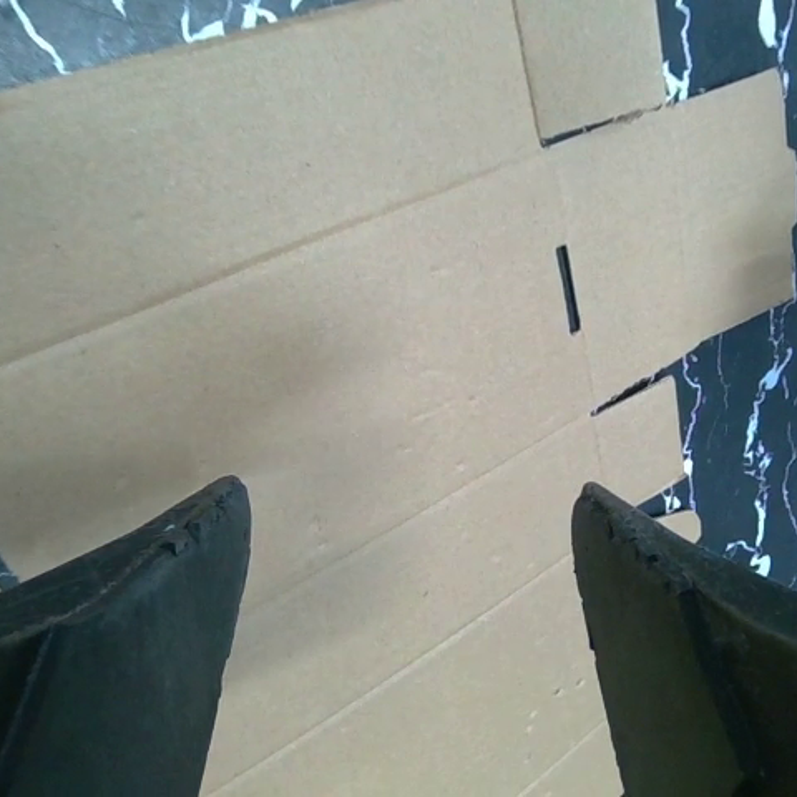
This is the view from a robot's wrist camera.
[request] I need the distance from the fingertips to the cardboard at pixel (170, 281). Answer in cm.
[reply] Approximately 7 cm.
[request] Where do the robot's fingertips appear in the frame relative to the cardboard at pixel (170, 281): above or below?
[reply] Below.
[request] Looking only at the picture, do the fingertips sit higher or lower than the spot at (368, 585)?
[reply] Higher.
